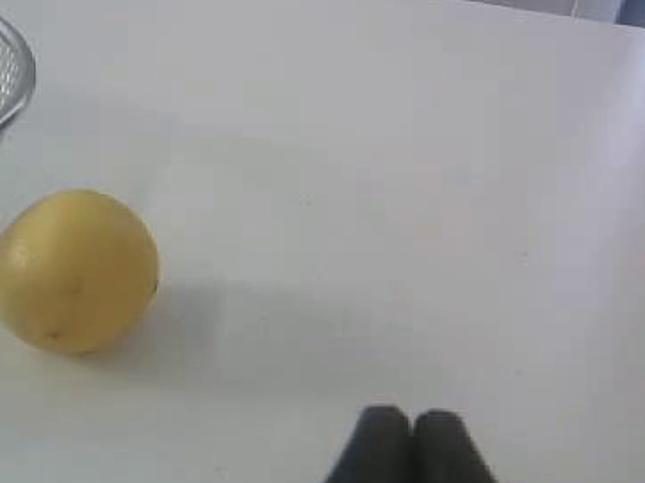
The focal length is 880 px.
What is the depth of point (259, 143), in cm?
48.7
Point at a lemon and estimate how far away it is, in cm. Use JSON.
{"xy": [75, 270], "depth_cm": 31.2}
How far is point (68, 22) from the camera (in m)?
0.566
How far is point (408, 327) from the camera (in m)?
0.385
